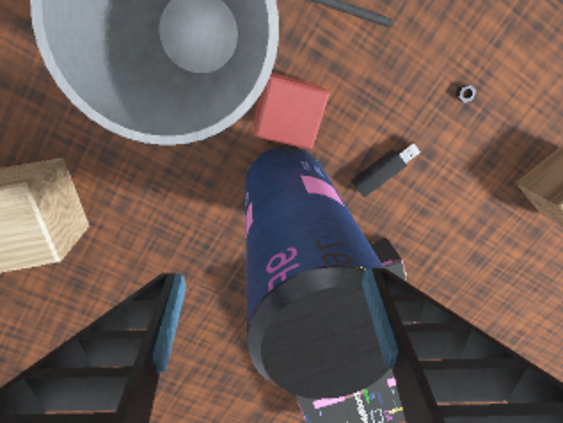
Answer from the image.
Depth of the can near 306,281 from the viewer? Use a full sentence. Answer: The distance from the camera to the can near 306,281 is 110mm.
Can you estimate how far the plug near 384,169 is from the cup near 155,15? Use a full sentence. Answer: The segment joining the cup near 155,15 and the plug near 384,169 has a length of 162mm.
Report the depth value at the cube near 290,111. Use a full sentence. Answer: The z-distance from the camera to the cube near 290,111 is 183mm.
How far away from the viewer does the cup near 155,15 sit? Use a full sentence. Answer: Seen from the camera, the cup near 155,15 lies at a depth of 171mm.
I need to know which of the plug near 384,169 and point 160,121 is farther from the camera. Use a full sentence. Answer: As for the plug near 384,169 and point 160,121, the farther away is the plug near 384,169.
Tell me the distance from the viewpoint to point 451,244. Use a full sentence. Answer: From the viewpoint of this photo, point 451,244 is 275mm away.
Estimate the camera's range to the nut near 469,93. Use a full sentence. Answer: Seen from the camera, the nut near 469,93 lies at a depth of 220mm.
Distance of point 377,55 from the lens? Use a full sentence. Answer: Point 377,55 sits 205mm from the camera.
